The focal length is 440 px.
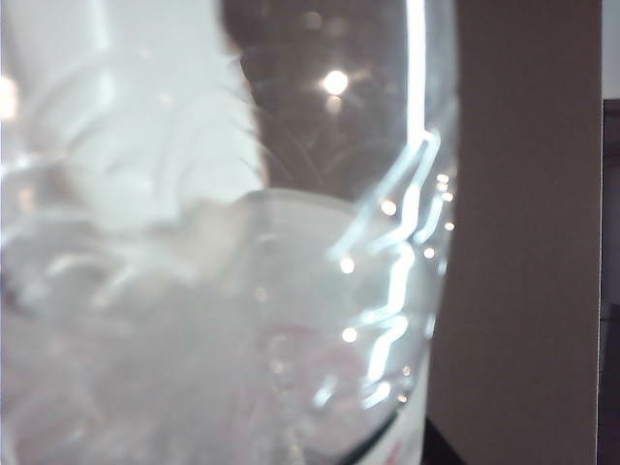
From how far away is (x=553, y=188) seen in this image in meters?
0.336

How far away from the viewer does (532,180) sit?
33.7 centimetres

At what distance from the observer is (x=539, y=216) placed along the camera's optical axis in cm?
33.9

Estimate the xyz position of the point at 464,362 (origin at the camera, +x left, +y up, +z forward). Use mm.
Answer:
(-118, -104, 350)

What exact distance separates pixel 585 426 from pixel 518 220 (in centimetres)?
16.9

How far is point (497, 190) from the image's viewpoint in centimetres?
34.1

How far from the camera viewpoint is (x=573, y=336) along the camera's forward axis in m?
0.343

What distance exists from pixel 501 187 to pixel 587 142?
69mm

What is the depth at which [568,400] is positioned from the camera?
0.345m

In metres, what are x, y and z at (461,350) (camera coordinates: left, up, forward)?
(-0.116, -0.094, 0.350)

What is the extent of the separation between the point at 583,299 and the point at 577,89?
0.520ft

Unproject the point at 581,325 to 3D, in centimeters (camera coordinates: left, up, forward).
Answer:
(-20.5, -7.2, 34.2)

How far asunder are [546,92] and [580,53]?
1.38 inches

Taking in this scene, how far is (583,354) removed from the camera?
0.343 metres

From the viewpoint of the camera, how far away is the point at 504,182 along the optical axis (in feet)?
1.115

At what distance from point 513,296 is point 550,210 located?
2.82 inches

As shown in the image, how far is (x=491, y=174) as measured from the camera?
34.1 centimetres

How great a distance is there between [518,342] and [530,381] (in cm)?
3.2
